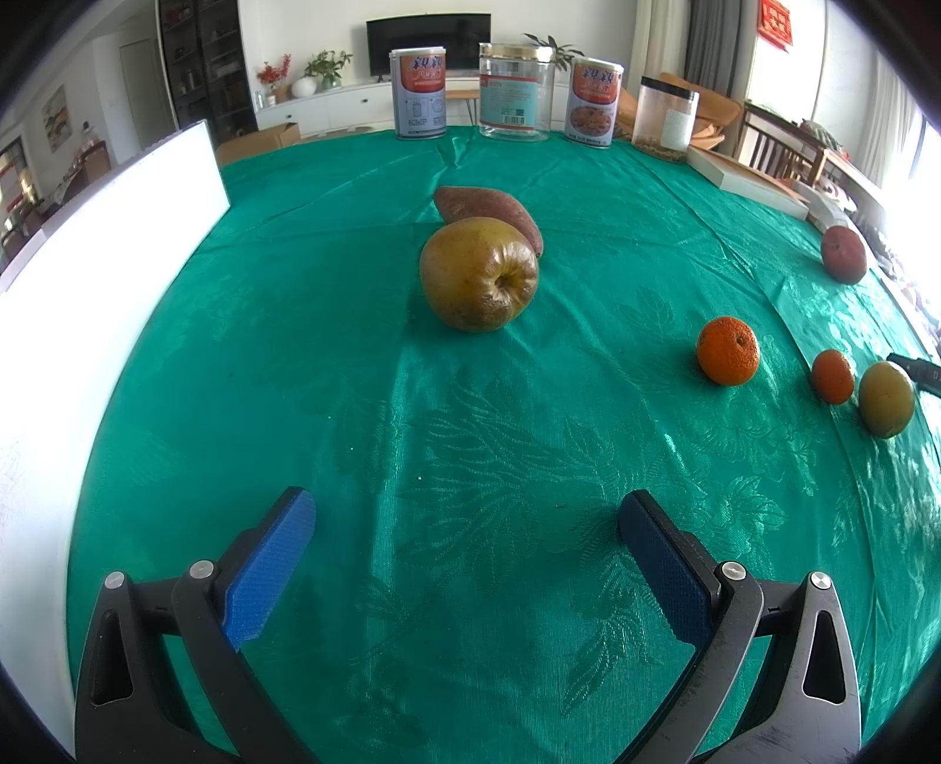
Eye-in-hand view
If the gripper fingers can only open to 3 centimetres, is the yellow-green fruit near <478, 269> too wide to fit between them? Yes or no? Yes.
With respect to the yellow-green fruit near <478, 269>, what is the relative position of the sweet potato near <459, 203> along the camera's left/right, up/down and forward/back axes? (Unit: cm) Roughly is fine. Count right and down and forward as positive. [-1, -6, +5]
